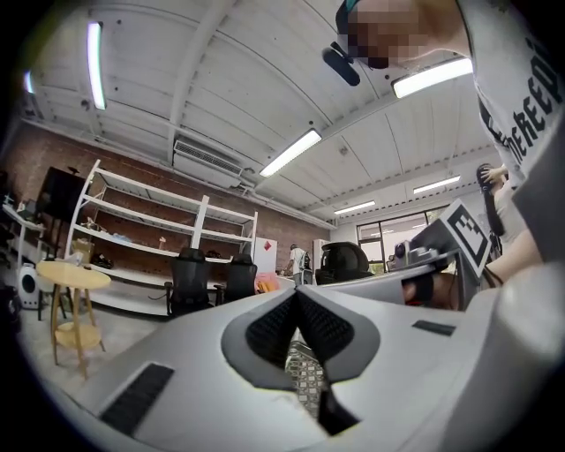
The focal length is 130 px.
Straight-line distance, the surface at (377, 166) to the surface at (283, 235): 263 cm.
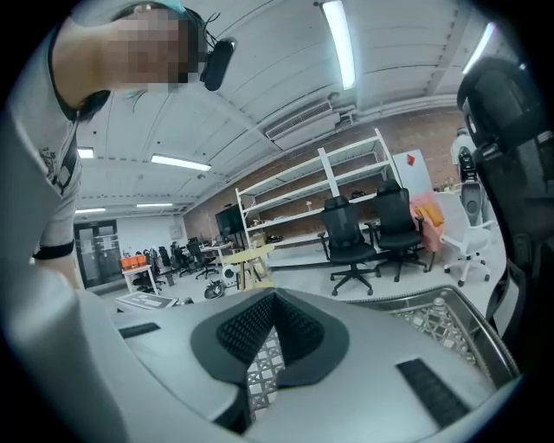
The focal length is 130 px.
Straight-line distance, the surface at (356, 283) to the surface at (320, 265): 78 cm.
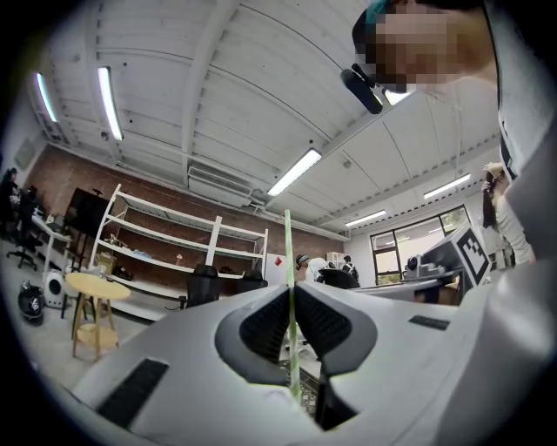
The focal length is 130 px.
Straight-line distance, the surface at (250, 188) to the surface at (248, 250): 129 cm.
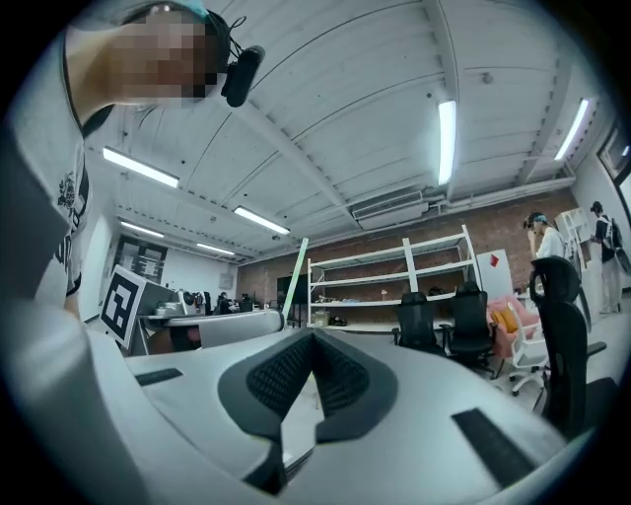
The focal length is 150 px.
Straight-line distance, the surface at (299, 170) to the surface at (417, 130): 150 cm.
